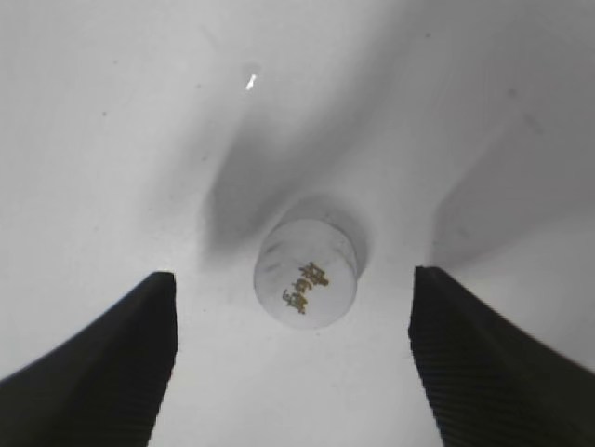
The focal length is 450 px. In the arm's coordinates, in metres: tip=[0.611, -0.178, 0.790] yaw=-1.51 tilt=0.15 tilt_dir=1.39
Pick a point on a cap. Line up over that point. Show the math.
Cap: pixel (305, 273)
Spot straight below the gripper: (297, 292)
Gap right in the image ≈ 0.002 m
Gap up in the image ≈ 0.006 m
Image right, in the arm's axes = (cos(yaw), sin(yaw)) = (cos(-1.51), sin(-1.51)) = (0.061, -0.998)
Image up, in the arm's axes = (-sin(yaw), cos(yaw)) = (0.998, 0.061)
Move = gap right × image right + gap up × image up = 0.002 × (0.061, -0.998) + 0.006 × (0.998, 0.061) = (0.006, -0.002) m
Target = tip + move = (0.611, -0.178) + (0.006, -0.002) = (0.617, -0.180) m
Length of the move = √(0.006² + (-0.002)²) = 0.006 m
Lined up before the move (within 0.02 m)? 0.006 < 0.02, so yes
